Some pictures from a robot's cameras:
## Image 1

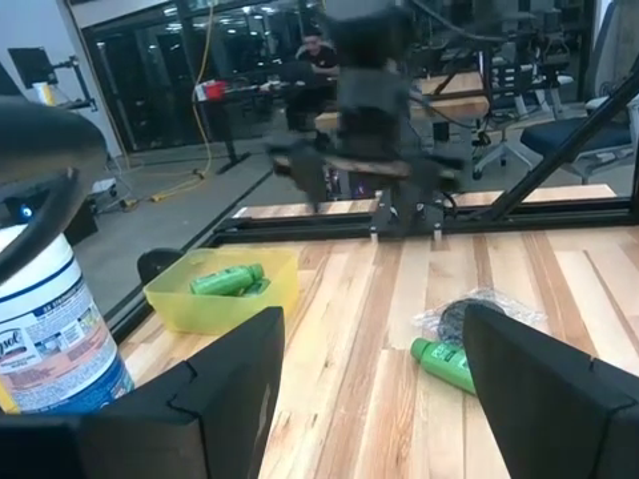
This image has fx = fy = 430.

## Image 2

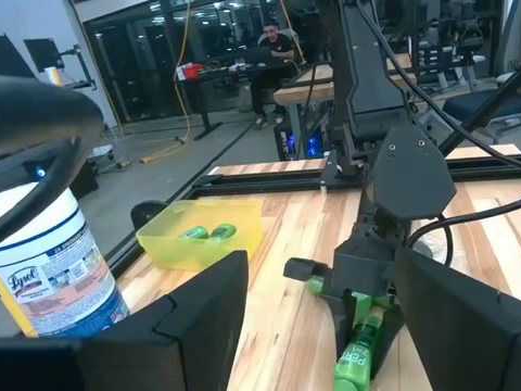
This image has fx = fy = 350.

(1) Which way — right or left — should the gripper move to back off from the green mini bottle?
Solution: left
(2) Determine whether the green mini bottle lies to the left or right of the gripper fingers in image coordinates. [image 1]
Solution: right
